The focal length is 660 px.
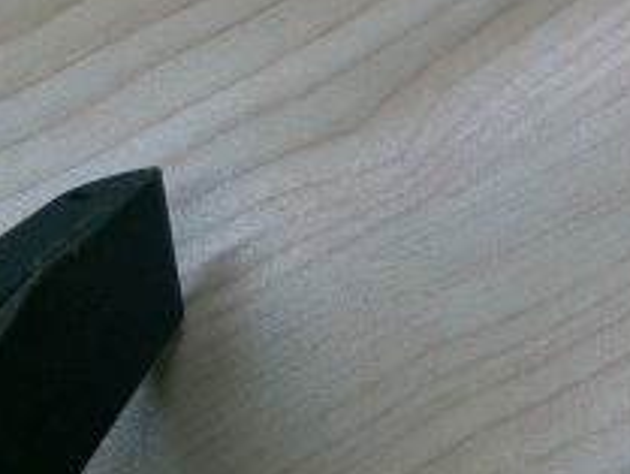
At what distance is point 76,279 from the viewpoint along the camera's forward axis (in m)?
0.082

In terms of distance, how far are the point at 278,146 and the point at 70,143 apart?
46 mm

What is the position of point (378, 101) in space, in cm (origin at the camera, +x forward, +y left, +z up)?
(14.6, -1.4, 3.1)

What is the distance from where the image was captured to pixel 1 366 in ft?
0.234

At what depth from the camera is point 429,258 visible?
0.131 meters

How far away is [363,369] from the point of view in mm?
126

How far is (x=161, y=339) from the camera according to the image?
0.103 meters

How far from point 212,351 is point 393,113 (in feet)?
0.205

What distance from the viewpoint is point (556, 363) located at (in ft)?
0.392

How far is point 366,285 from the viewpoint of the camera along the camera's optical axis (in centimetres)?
13.1

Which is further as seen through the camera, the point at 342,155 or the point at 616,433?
the point at 342,155

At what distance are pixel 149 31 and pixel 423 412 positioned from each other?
0.358ft

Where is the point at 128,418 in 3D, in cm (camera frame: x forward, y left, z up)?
(13.1, 3.3, -3.3)

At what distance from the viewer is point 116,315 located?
3.54 inches

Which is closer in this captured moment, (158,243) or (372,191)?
(158,243)

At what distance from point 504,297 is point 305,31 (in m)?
0.079

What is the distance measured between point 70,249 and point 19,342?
0.012 meters

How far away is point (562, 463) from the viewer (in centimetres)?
11.4

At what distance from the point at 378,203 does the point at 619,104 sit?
5.9 centimetres

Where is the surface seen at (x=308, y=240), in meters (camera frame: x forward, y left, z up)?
(0.136, 0.001, 0.000)

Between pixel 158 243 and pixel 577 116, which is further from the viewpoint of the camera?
pixel 577 116
